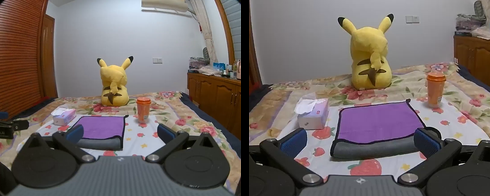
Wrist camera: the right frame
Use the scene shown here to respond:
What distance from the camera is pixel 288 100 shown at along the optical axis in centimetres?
84.1

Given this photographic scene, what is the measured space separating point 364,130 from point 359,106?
0.189 meters

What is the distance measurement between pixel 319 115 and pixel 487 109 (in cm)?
70.9

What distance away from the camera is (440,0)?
5.598 feet

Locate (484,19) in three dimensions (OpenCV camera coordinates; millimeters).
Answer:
(1430, -940, 1506)

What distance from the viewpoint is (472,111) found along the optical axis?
614 mm

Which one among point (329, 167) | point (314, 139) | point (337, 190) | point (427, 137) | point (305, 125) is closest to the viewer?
point (337, 190)

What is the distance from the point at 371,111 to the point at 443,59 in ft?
5.794

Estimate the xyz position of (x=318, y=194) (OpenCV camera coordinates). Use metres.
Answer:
(-0.018, 0.035, 0.051)

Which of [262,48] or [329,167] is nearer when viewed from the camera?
[329,167]

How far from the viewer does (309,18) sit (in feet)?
5.439

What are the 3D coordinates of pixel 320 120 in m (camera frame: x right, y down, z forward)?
(-0.167, 0.080, 0.552)

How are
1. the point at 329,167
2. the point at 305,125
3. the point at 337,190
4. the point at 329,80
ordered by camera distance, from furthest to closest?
1. the point at 329,80
2. the point at 305,125
3. the point at 329,167
4. the point at 337,190

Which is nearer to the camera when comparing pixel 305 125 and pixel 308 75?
pixel 305 125

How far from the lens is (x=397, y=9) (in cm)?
173.6

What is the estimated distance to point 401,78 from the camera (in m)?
1.095

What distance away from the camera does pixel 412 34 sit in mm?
1865

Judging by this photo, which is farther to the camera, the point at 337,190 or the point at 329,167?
the point at 329,167

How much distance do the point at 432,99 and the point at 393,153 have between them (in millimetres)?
326

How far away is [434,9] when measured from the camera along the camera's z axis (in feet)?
5.751

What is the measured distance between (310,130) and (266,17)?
1.809 m

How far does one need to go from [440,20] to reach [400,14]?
0.543m

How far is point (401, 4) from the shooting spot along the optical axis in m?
1.710
